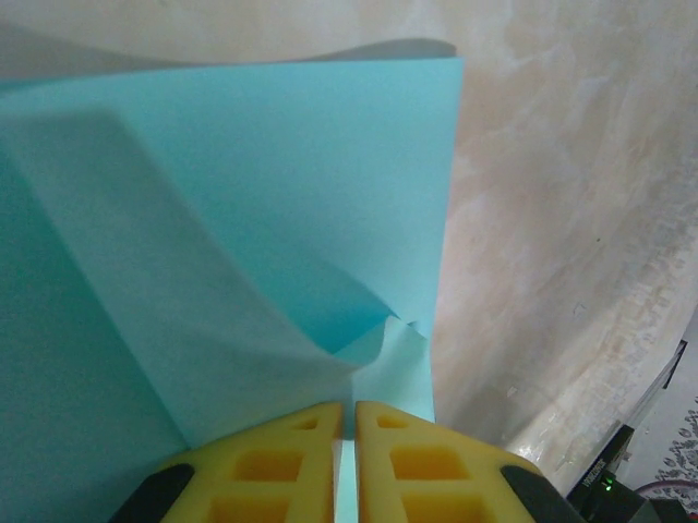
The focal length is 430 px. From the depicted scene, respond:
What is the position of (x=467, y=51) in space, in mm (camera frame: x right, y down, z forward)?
(23, -40, 79)

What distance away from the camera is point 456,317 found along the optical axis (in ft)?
0.374

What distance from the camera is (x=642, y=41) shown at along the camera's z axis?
0.428 feet

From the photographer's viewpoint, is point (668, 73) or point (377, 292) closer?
point (377, 292)

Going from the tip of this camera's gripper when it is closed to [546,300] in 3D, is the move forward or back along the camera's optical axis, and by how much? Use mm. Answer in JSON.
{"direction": "forward", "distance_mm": 62}

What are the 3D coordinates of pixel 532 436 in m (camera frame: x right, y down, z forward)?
(0.095, 0.085, 0.212)

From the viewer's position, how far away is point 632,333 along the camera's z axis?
294 mm

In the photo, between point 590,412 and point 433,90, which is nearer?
point 433,90

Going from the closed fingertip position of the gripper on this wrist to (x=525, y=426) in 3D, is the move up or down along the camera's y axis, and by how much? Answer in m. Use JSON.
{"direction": "down", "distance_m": 0.040}

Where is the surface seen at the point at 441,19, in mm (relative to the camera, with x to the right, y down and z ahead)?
(17, -42, 72)

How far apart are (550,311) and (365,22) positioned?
13.6cm

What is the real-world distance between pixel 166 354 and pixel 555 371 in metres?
0.188

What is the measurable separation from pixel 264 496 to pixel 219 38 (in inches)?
2.32

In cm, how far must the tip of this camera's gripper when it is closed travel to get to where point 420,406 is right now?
2.8

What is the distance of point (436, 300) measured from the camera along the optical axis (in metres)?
0.104

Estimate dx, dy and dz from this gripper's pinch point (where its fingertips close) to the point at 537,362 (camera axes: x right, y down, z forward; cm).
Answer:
(7.9, 0.5, 8.0)

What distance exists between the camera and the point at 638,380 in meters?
0.399

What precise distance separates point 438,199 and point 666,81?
132 mm

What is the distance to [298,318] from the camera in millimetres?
77

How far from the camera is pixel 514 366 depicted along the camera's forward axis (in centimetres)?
15.8

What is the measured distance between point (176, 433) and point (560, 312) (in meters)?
0.153

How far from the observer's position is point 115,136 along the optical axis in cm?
4.8

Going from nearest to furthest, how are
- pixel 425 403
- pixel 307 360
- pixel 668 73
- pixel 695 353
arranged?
pixel 307 360 < pixel 425 403 < pixel 668 73 < pixel 695 353

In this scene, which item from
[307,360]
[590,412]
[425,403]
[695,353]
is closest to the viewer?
[307,360]

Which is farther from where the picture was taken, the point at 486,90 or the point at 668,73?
the point at 668,73

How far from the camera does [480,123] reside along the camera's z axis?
90 millimetres

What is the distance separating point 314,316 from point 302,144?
0.032 metres
